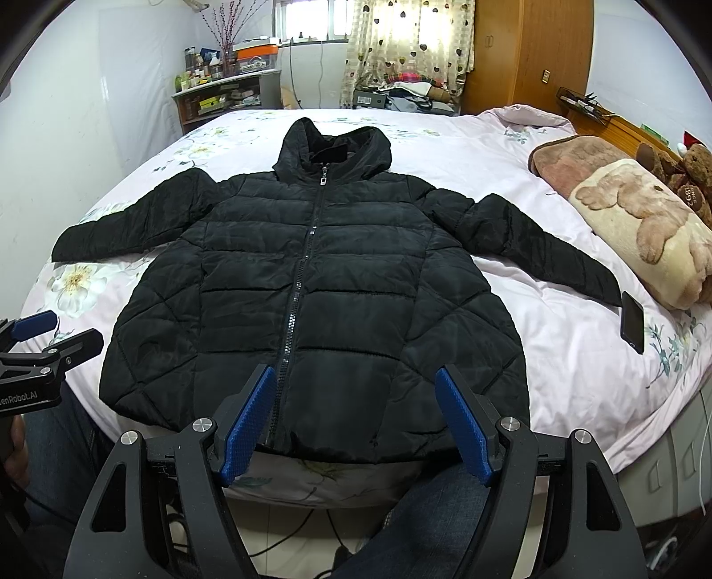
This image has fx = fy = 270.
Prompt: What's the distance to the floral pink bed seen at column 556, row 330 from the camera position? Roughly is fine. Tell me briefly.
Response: About 31 centimeters from the camera.

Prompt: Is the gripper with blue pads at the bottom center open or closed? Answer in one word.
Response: Open

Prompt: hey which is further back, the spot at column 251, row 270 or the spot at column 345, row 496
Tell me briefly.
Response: I'd go with the spot at column 251, row 270.

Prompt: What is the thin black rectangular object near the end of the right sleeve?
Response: It looks like a black smartphone.

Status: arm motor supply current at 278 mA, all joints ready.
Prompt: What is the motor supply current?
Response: 278 mA

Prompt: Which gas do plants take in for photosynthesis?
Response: Carbon dioxide

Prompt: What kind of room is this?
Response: A bedroom

